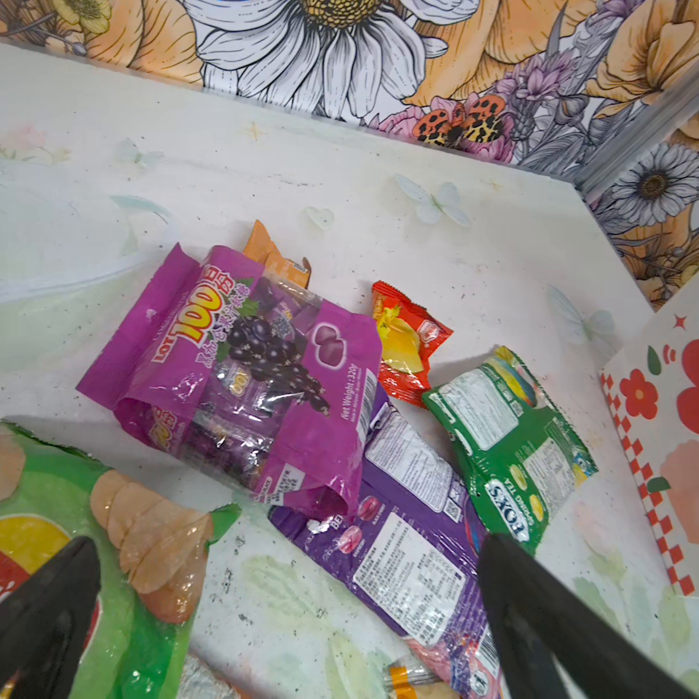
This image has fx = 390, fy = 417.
Q: In Hebrew reading order, which of the magenta pouch at column 233, row 370 or the red packet at column 412, row 333 would be read first?
Options: the red packet | the magenta pouch
A: the red packet
Q: Moving the center of a region of interest from the magenta pouch at column 233, row 370 over to the red packet at column 412, row 333, is the horizontal move to the left or right?
Options: left | right
A: right
Q: Suppose someone stood far beyond both objects, looking straight back toward the camera. Which would be nearer to them, the magenta pouch at column 233, row 370 or the red packet at column 412, row 333?
Options: the magenta pouch | the red packet
A: the red packet
